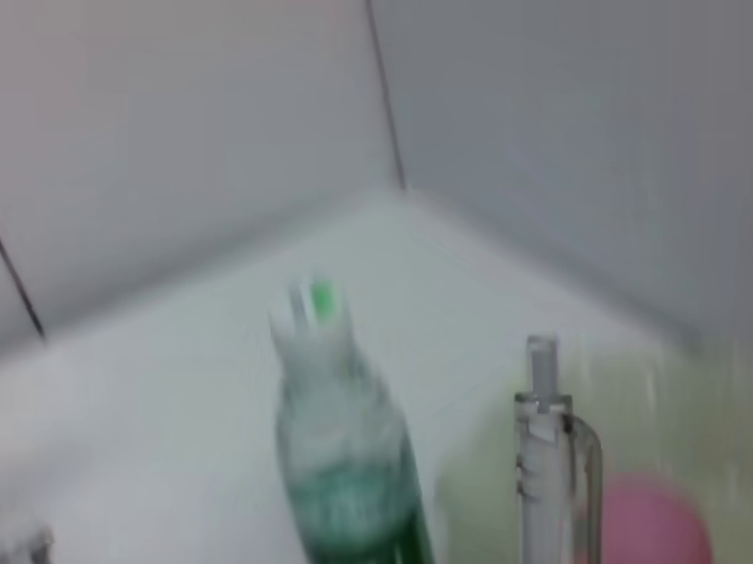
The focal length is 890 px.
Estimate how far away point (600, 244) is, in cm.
60.4
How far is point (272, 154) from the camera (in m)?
0.783
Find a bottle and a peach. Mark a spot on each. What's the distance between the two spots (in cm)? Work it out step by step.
Bottle: pixel (356, 502), depth ~ 37.0 cm
Peach: pixel (650, 555), depth ~ 37.8 cm
Gap in the image plane ~ 12.5 cm
Depth gap = 37.8 - 37.0 = 0.8 cm
Distance = sqrt(gap in the image plane**2 + depth gap**2) = sqrt(12.5**2 + 0.8**2) = 12.5 cm
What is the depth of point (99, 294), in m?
0.795
